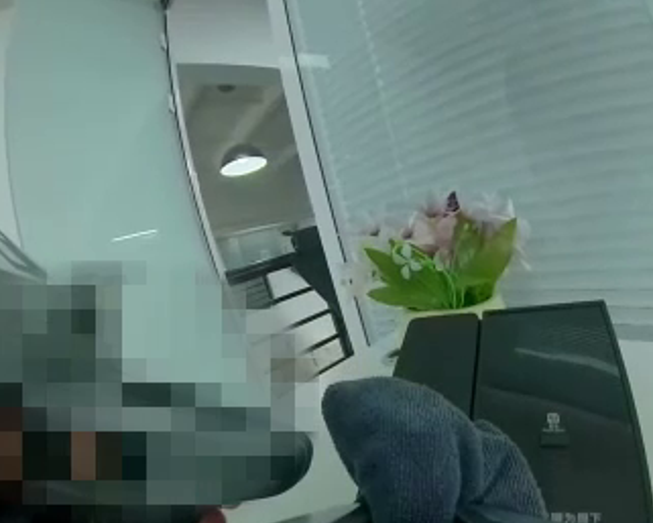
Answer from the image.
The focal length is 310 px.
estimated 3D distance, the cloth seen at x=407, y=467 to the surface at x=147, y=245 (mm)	1430
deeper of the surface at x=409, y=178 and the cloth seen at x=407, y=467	surface at x=409, y=178
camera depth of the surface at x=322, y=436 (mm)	277
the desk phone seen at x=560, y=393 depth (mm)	99
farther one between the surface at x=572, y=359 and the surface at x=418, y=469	surface at x=572, y=359
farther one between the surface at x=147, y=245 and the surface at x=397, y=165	surface at x=147, y=245
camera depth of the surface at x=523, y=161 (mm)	332
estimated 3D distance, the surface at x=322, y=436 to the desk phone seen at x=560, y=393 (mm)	242
